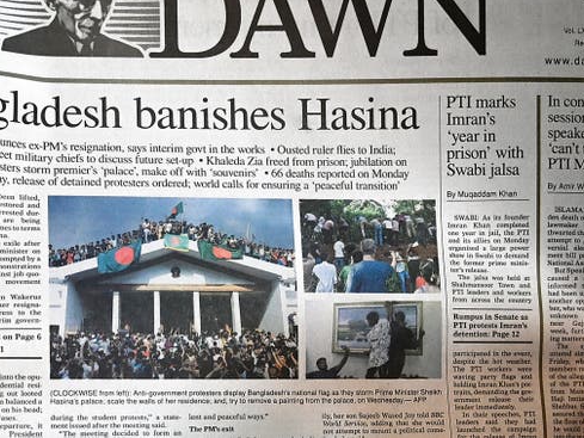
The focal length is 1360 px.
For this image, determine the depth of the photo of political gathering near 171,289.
Measured from the camera, the photo of political gathering near 171,289 is 62.6 cm away.
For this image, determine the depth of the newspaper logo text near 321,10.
Measured from the camera, the newspaper logo text near 321,10 is 62.9 cm away.
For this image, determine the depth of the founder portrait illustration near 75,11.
Measured from the camera, the founder portrait illustration near 75,11 is 62.8 cm away.
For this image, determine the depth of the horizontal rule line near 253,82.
Measured from the camera, the horizontal rule line near 253,82 is 62.9 cm away.
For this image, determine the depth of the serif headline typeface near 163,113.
Measured from the camera, the serif headline typeface near 163,113 is 62.7 cm away.
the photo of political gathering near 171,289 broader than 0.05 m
Yes.
